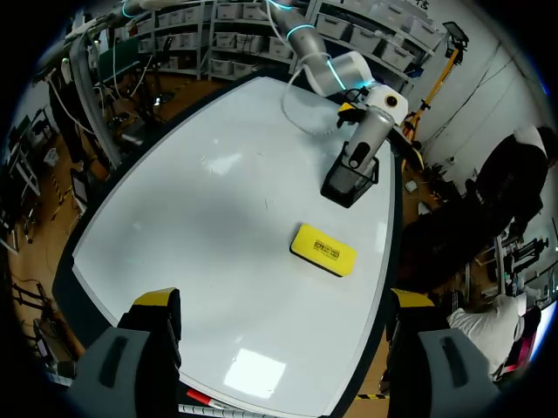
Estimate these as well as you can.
Check: the eraser at (324,250) nearer than 0.2 meters to camera? Reply YES or NO.
NO
Depth estimate for the surface at (179,239), please. Reply in plain English.
The distance between the lens and the surface at (179,239) is 0.266 meters.
For this image, is the surface at (246,124) less than 0.18 meters away from the camera? Reply YES or NO.
NO
From the camera, how far is the surface at (162,260)? Reply in plain English.
From the viewpoint of this photo, the surface at (162,260) is 0.243 meters away.
depth check: the surface at (196,216) beyond the surface at (170,75)? Reply YES or NO.
NO
which is deeper the surface at (330,218) or the surface at (157,101)
Reply in plain English.
Out of the surface at (330,218) and the surface at (157,101), the one further from the camera is the surface at (157,101).
